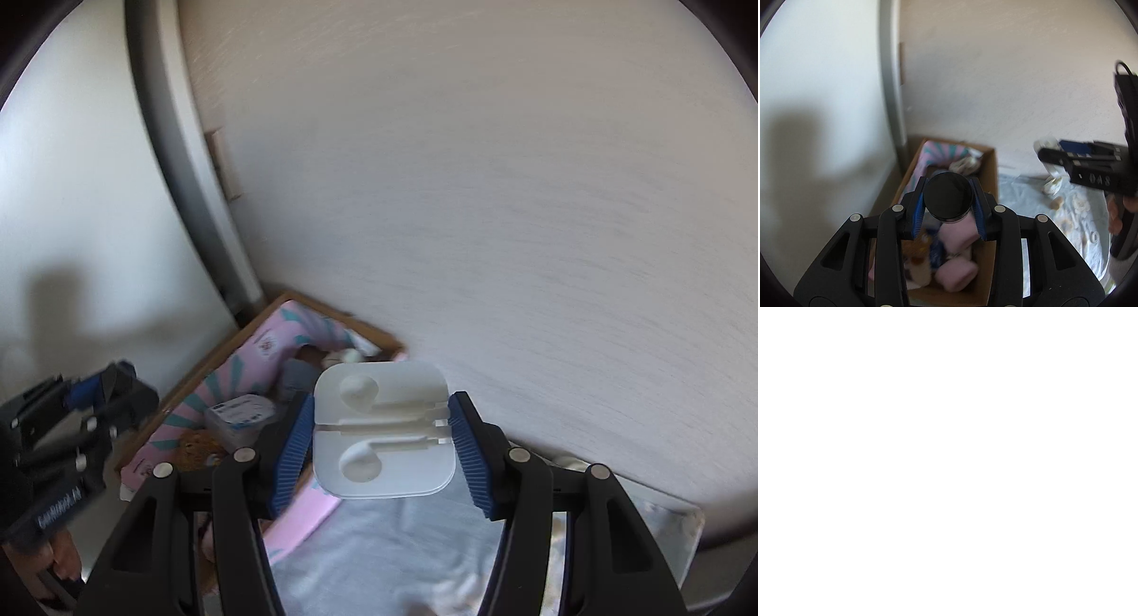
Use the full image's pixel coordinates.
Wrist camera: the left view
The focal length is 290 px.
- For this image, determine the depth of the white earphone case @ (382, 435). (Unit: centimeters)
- Roughly 11.8 cm
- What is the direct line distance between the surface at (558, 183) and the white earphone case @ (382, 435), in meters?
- Roughly 0.155 m
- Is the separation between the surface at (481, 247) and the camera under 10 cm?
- No
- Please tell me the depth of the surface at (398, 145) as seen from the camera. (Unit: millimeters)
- Roughly 163 mm
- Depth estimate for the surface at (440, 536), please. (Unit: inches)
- Roughly 8.9 in
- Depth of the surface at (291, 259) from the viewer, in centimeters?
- Roughly 31.6 cm
